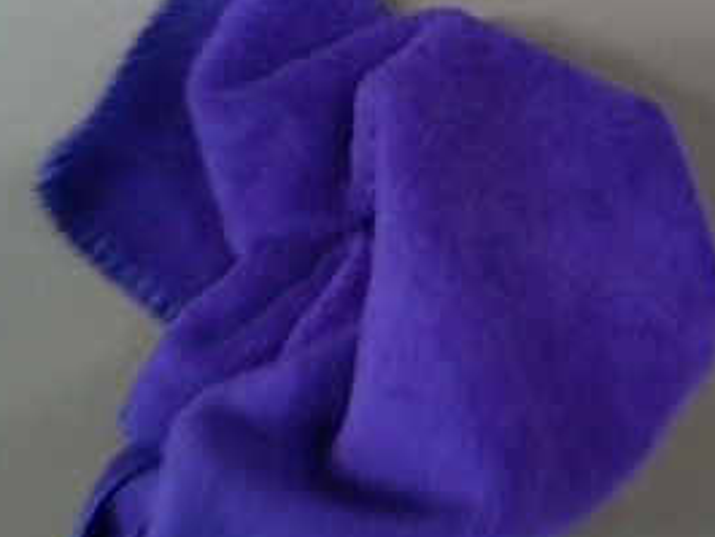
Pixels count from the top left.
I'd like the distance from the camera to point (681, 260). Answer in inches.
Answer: 6.4 in.
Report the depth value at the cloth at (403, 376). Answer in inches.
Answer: 5.6 in.
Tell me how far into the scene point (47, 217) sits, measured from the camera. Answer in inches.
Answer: 8.4 in.
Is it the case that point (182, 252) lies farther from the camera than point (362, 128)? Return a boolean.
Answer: True
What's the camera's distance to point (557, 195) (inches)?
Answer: 6.2 in.
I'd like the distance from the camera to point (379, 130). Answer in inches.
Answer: 6.3 in.
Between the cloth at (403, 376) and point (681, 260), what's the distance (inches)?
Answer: 2.0 in.
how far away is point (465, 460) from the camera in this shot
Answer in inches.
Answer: 5.5 in.
